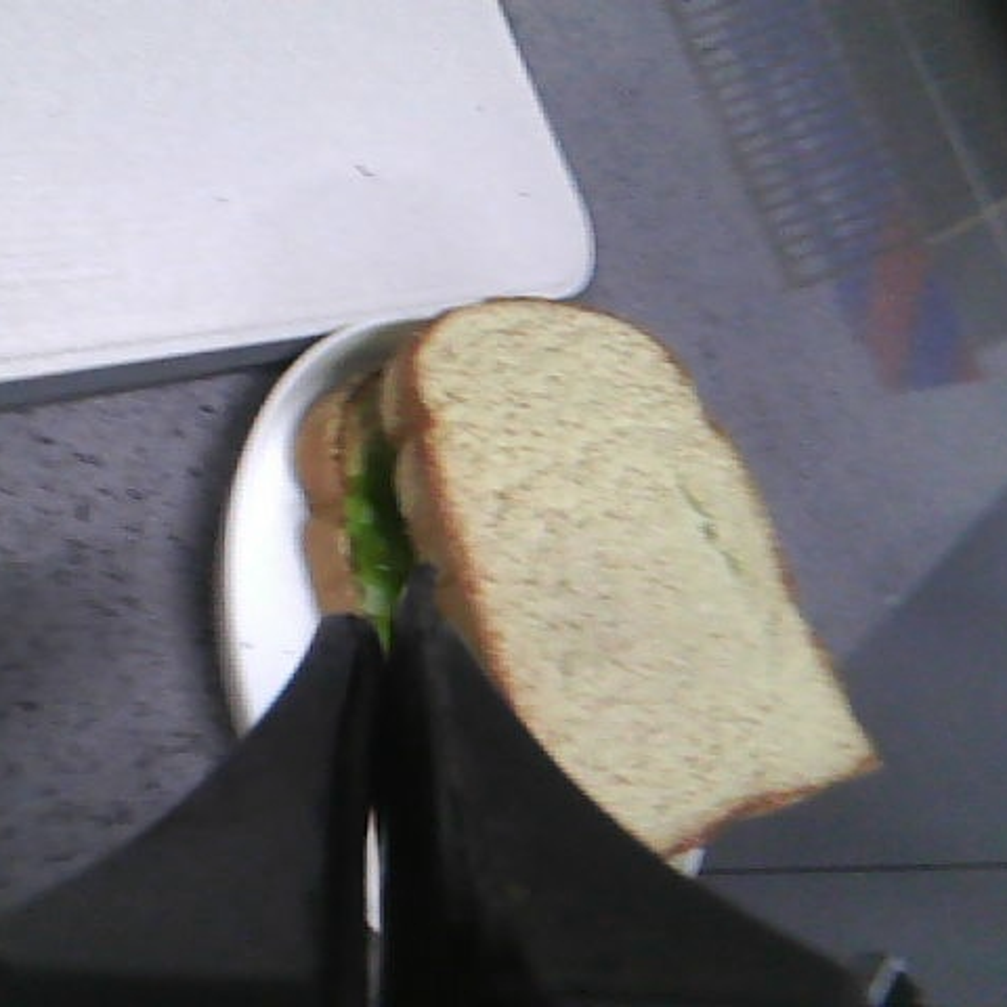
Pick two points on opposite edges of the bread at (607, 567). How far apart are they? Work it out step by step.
Real size ~ 14.2 cm
Edge pixels: (490, 304), (721, 823)
Size in pixels = sqrt((721 - 490)**2 + (823 - 304)**2) = 568 px
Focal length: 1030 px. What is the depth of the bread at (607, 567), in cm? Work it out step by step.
Depth = focal length * real size / size in pixels = 1030 * 14.2 / 568 = 25.8 cm
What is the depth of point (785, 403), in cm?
50.1
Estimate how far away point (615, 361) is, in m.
0.290
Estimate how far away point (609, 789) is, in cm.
23.4
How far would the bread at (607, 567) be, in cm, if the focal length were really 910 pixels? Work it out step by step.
Depth = focal length * real size / size in pixels = 910 * 14.2 / 568 = 22.8 cm
